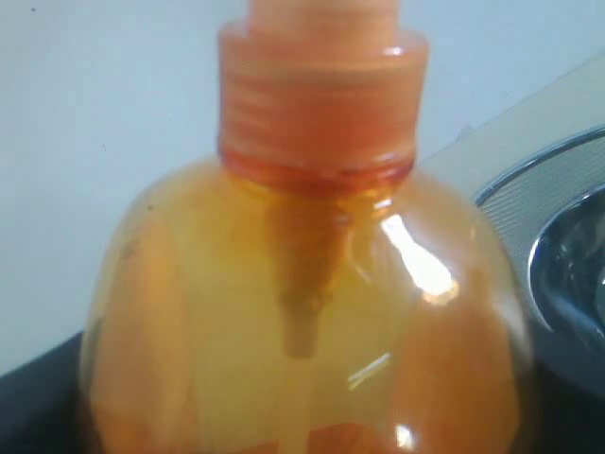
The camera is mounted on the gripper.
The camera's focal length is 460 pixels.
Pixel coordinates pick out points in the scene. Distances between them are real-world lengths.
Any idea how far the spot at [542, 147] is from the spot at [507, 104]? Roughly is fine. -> Roughly 99 mm
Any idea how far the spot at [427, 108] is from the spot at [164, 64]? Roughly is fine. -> Roughly 253 mm
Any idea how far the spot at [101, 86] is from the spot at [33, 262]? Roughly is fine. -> Roughly 168 mm
